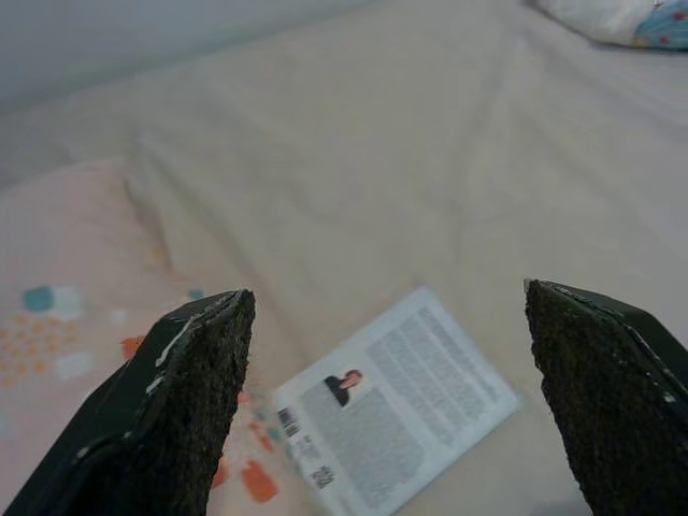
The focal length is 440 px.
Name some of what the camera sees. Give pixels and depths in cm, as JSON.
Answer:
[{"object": "booklet", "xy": [397, 402], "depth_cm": 40.4}]

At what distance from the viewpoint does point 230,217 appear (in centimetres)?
57.2

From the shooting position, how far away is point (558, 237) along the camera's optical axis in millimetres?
482

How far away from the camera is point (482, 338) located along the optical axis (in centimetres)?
43.1

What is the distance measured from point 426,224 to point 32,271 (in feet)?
1.28

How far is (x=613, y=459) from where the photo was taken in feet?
0.24

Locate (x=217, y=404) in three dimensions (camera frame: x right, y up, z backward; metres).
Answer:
(-0.025, -0.028, -0.085)

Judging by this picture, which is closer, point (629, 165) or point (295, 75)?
point (629, 165)

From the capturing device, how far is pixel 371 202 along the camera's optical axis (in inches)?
21.81

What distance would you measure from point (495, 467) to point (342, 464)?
0.13m

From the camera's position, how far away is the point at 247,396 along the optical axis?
13.84 inches

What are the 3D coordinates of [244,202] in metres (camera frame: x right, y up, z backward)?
(-0.135, 0.075, -0.585)

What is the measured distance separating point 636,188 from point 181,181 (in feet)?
1.90

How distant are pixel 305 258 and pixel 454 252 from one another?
0.17m

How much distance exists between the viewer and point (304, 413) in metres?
0.41

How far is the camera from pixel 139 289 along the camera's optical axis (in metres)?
0.38

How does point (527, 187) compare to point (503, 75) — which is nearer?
point (527, 187)

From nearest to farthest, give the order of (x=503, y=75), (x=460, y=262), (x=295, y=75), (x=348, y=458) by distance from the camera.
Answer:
(x=348, y=458) → (x=460, y=262) → (x=503, y=75) → (x=295, y=75)
